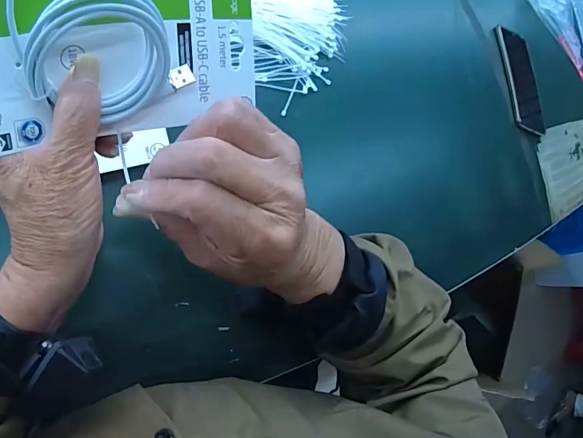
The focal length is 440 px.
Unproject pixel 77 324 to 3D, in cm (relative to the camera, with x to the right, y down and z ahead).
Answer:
(-17.5, 8.8, 32.7)

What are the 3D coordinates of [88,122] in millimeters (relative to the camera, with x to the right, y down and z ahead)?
(-104, -53, 211)

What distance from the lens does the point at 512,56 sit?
0.581 meters

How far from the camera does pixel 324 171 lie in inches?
17.08

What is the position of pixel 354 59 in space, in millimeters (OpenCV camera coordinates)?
(78, -170, 462)

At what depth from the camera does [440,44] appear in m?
0.526

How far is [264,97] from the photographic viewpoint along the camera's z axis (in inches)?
16.32

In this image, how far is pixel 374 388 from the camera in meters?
0.380

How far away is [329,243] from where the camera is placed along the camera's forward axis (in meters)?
0.310

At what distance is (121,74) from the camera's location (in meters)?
0.231

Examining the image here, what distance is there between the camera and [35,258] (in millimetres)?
214

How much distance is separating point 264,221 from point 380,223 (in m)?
0.255

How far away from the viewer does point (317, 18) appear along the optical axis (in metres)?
0.426
